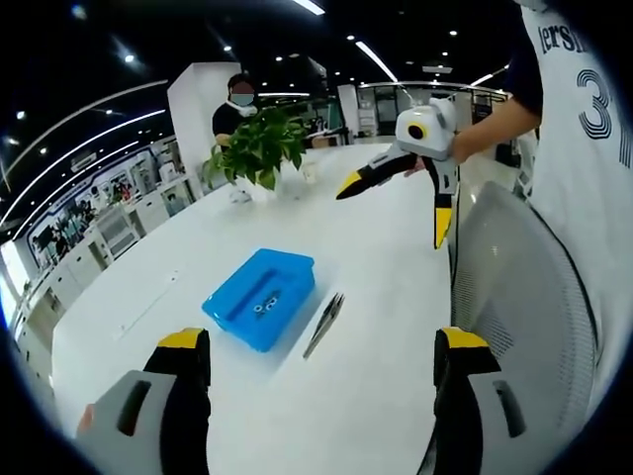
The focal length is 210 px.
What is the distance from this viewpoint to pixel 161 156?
298.2cm

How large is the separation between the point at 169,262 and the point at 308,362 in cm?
53.3

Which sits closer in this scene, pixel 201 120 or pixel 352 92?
pixel 201 120

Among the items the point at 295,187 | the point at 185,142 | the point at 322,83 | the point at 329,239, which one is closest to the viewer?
the point at 329,239

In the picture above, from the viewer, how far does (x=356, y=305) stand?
30.9 centimetres

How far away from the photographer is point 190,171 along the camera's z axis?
285.1 centimetres

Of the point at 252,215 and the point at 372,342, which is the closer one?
the point at 372,342

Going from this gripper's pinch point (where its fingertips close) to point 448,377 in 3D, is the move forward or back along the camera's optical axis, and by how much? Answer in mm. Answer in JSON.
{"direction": "back", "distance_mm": 56}

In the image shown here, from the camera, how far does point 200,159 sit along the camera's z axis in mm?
2736

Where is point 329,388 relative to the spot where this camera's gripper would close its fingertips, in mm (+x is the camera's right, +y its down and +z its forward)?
(10, 121, 88)

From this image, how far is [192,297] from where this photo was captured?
0.378 meters

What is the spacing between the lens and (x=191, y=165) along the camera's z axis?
9.195 ft

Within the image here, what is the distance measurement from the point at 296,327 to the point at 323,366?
0.264ft

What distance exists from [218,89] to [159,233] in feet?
10.083

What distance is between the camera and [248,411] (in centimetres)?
18.1

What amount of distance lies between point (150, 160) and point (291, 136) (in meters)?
3.945

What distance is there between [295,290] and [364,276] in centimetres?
12.8

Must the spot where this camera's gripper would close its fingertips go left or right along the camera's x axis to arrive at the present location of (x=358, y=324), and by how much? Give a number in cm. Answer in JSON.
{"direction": "right", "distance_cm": 5.4}

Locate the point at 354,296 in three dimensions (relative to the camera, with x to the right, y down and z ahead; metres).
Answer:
(0.058, 0.093, 0.325)

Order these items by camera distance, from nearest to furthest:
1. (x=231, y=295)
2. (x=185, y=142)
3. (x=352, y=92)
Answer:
(x=231, y=295)
(x=185, y=142)
(x=352, y=92)

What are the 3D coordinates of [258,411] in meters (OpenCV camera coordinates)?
(-0.073, 0.211, 0.181)

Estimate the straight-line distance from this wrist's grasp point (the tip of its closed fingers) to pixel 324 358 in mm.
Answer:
159

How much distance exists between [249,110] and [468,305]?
1.625m

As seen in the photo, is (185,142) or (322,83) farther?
(185,142)

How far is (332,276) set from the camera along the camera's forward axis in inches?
14.74

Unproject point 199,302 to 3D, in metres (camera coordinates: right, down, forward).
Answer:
(-0.244, 0.130, 0.362)

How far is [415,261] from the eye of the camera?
36.2 centimetres
